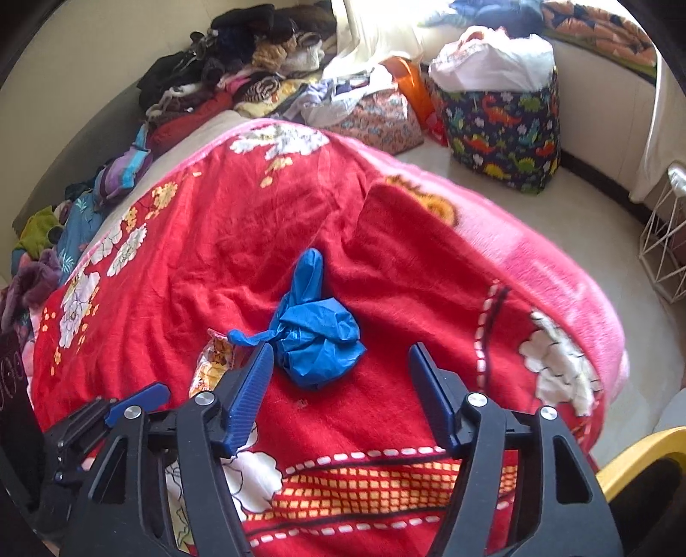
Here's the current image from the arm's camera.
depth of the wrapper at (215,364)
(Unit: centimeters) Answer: 16.1 centimeters
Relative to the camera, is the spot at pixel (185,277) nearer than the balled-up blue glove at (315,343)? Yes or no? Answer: no
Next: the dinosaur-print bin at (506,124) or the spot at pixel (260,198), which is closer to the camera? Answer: the spot at pixel (260,198)
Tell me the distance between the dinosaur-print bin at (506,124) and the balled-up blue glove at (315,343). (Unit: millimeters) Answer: 938 millimeters
